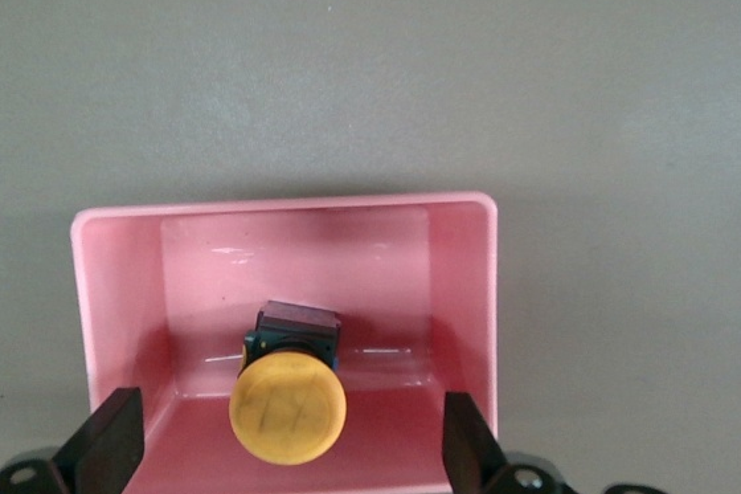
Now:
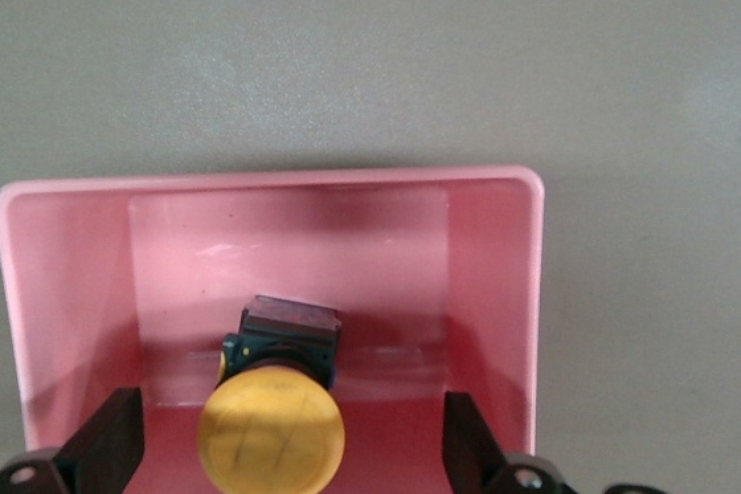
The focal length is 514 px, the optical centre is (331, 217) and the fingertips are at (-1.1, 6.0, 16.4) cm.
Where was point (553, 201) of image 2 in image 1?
[517, 218]
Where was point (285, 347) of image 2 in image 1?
[295, 340]
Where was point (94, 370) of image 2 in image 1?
[137, 365]
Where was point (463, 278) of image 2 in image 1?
[441, 284]
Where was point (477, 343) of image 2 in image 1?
[453, 339]
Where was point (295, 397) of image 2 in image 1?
[307, 373]
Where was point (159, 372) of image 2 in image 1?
[186, 368]
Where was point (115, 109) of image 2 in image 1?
[149, 146]
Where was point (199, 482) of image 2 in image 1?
[223, 456]
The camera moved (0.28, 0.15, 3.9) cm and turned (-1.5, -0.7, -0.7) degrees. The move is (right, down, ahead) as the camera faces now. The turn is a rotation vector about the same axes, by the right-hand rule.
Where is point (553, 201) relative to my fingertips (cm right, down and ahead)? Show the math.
Match in image 1: (517, 218)
Lens distortion: small
Without the rotation = (517, 218) rotated by (1.5, 0.7, 0.7) degrees = (524, 207)
Parallax in x = 524 - 553 = -29 px
Pixels from centre = 524 - 331 = 193 px
Depth = (focal length * move right - pixels from centre * move ahead) / parallax = (514 * 0.28 - 193 * 3.9) / (-29) = (143.92 - 752.7) / (-29) = -608.78 / (-29) = 21.0 cm
Right of the camera = (x - centre x) * depth / focal length = (553 - 331) * 21.0 / 514 = 9.1 cm
Down from the camera = (y - centre y) * depth / focal length = (201 - 217) * 21.0 / 514 = -0.7 cm
From the fingertips = (right, down, depth) - fingertips = (9.1, -0.7, 21.0) - (-1.1, 6.0, 16.4) = (10.2, -6.7, 4.6) cm
Would closing now pinch that exact spot? no
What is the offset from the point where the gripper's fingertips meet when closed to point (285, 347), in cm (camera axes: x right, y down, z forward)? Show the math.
Match in image 1: (295, 340)
Lens distortion: small
Without the rotation = (295, 340) rotated by (1.5, 0.7, 0.7) degrees = (300, 325)
Parallax in y = 325 - 347 = -22 px
Pixels from centre = 325 - 217 = 108 px
Depth = (focal length * move down - pixels from centre * move ahead) / parallax = (514 * 0.15 - 108 * 3.9) / (-22) = (77.1 - 421.2) / (-22) = -344.1 / (-22) = 15.6 cm
Right of the camera = (x - centre x) * depth / focal length = (285 - 331) * 15.6 / 514 = -1.4 cm
Down from the camera = (y - centre y) * depth / focal length = (347 - 217) * 15.6 / 514 = 3.9 cm
From the fingertips = (right, down, depth) - fingertips = (-1.4, 3.9, 15.6) - (-1.1, 6.0, 16.4) = (-0.3, -2.1, -0.8) cm
Would closing now pinch that exact spot? no
